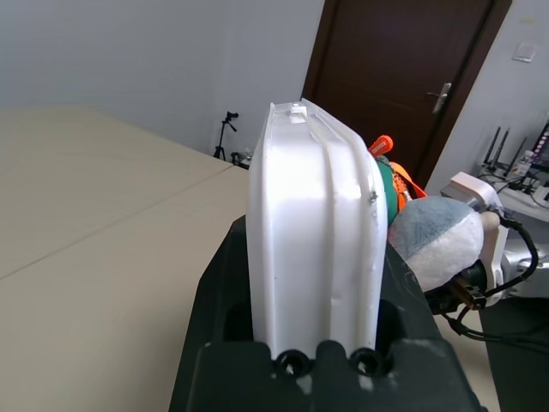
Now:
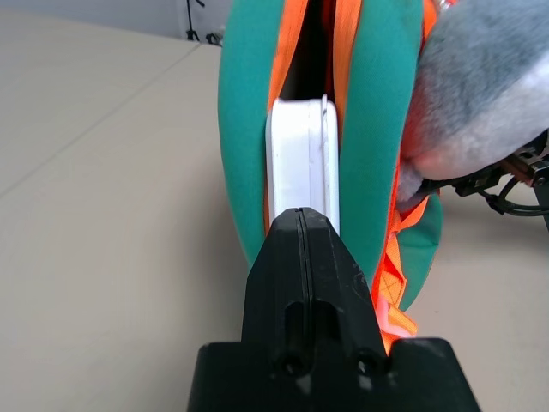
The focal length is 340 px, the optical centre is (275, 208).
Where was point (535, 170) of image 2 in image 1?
[474, 298]
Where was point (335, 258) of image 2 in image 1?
on the gripper
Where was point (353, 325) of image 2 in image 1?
on the gripper
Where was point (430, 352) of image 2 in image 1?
on the gripper
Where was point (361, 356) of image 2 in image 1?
on the gripper
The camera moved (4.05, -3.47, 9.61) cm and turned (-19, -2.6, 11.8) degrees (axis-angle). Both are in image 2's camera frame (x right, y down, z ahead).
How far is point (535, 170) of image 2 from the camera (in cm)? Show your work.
Same point in image 1: (474, 298)
Lens distortion: small
With the camera's turn undone = (474, 298) rotated by (19, 2.6, -11.8) degrees = (496, 140)
Disparity in x = 496 - 535 = -39 px
Pixels from centre = 496 - 275 = 221 px
Depth = (focal length * move right - pixels from centre * move ahead) / disparity = (340 * 4.05 - 221 * 9.61) / (-39) = (1377 - 2123.81) / (-39) = -746.81 / (-39) = 19.1 cm
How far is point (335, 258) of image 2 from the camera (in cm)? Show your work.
Same point in image 1: it moves with the camera, so can't triangulate
Depth ≈ 9.2 cm
